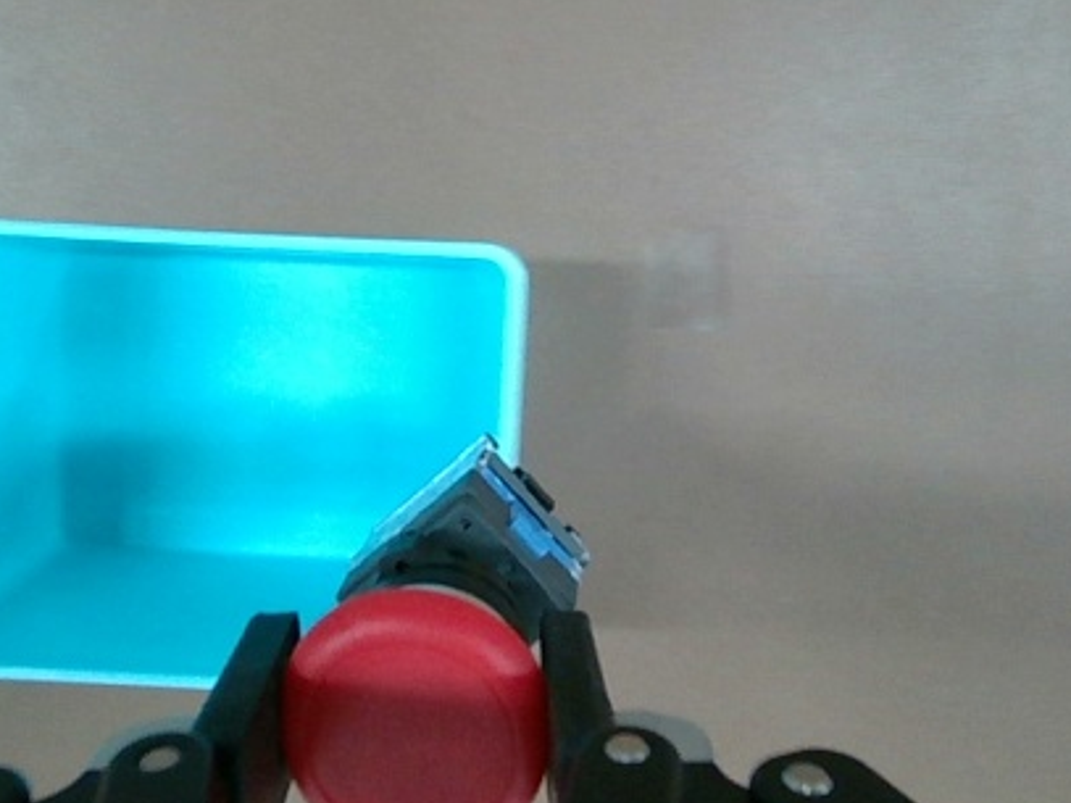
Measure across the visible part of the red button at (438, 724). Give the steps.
Actual span ≈ 3.5 cm
Endpoints: (285, 724), (546, 724)
Apparent span = 546 - 285 = 261 px
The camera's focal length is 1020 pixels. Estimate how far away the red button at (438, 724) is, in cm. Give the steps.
Depth = focal length * actual span / apparent span = 1020 * 3.5 / 261 = 13.7 cm
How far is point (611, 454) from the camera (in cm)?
30.3
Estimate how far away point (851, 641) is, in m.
0.307
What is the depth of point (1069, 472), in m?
0.303
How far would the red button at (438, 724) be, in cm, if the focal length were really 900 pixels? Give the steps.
Depth = focal length * actual span / apparent span = 900 * 3.5 / 261 = 12.1 cm
